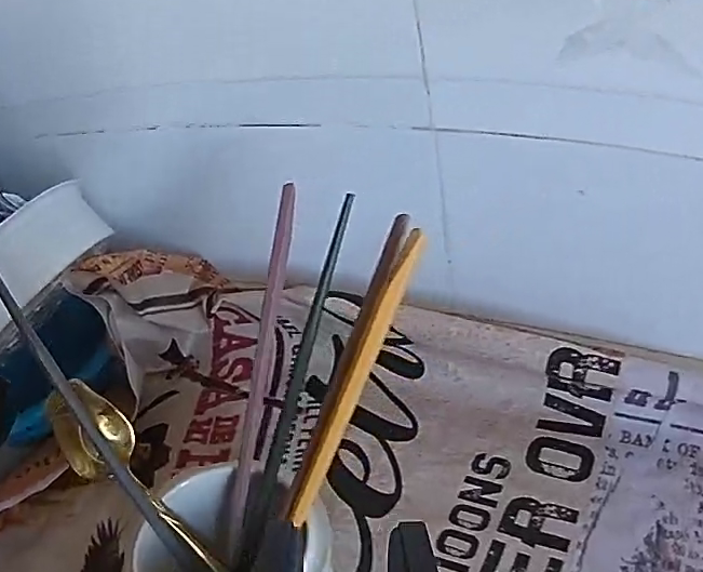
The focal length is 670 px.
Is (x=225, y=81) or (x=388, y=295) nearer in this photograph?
(x=388, y=295)

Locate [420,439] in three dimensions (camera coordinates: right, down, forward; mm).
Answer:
(42, 93, 398)

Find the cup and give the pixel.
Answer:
(237, 554)

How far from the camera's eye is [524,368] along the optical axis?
38.5 centimetres

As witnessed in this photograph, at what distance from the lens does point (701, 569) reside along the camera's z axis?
29.4cm

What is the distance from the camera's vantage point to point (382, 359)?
1.451 ft

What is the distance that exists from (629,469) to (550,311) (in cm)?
10.4

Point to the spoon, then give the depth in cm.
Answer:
(106, 424), 26.9 cm

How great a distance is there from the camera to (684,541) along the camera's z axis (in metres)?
0.31

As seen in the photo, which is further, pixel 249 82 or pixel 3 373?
pixel 3 373

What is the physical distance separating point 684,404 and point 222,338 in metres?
0.32

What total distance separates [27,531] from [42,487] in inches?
1.57

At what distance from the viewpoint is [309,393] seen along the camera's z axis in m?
0.45

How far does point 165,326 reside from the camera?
0.47m

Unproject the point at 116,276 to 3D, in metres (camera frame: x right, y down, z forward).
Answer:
(-0.153, -0.009, 0.417)

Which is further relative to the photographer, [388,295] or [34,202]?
[34,202]

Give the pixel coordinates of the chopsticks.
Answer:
(302,358)

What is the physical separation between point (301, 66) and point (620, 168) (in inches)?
6.91

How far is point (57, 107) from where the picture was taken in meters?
0.45

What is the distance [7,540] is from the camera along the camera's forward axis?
38.4 cm
